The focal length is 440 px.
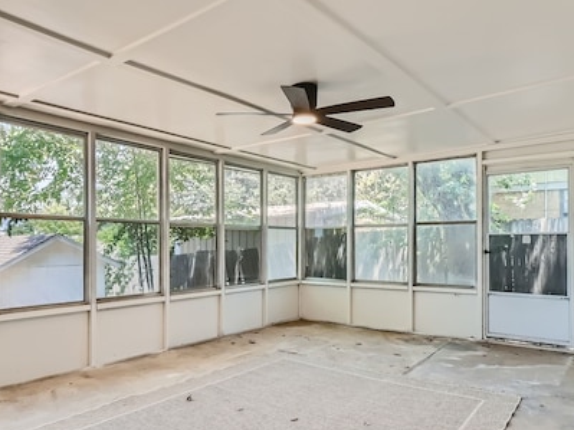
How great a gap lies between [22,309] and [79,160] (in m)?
1.66

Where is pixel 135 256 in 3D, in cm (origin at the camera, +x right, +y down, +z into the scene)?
(-183, 51, 516)

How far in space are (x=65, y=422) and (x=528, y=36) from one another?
417cm

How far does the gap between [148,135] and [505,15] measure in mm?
3853

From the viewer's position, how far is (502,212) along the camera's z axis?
243 inches

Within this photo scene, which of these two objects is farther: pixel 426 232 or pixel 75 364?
pixel 426 232

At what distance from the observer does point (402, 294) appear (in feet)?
22.4

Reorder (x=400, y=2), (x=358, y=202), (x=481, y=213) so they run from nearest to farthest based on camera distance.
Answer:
(x=400, y=2), (x=481, y=213), (x=358, y=202)

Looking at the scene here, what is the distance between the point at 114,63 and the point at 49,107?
1.38 metres

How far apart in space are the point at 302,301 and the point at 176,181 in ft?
11.1

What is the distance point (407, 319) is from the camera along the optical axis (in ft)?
22.1

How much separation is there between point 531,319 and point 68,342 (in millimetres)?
5669

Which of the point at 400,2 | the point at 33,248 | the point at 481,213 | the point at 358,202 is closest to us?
the point at 400,2

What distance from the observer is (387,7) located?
8.56 feet

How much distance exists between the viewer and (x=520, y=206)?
19.9 ft

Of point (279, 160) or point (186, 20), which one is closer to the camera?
point (186, 20)

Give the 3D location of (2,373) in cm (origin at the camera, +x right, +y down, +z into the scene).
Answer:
(-267, 148, 382)

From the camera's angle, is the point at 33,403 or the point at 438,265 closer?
the point at 33,403

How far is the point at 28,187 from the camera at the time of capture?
4.19 metres

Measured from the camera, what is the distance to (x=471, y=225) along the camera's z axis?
252 inches

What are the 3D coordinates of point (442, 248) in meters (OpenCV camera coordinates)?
(2.24, 0.51, 6.61)

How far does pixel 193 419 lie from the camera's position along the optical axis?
3259mm

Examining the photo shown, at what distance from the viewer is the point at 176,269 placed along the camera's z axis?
568cm
